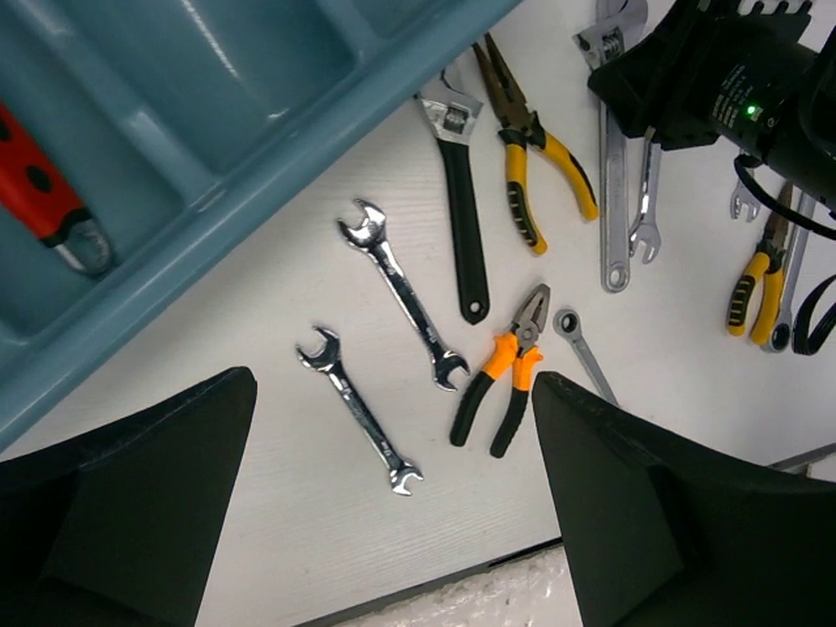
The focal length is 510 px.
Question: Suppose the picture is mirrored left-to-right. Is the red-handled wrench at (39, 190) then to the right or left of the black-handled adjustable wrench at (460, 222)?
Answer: right

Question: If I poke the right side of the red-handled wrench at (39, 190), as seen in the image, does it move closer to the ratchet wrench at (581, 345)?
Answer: no

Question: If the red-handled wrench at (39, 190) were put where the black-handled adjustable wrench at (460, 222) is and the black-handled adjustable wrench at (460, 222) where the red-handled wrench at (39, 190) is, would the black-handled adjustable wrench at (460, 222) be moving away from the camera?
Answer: no

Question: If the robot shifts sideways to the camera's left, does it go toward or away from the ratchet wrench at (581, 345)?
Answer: away from

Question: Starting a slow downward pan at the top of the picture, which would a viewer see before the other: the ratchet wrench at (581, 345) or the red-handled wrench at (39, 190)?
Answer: the red-handled wrench

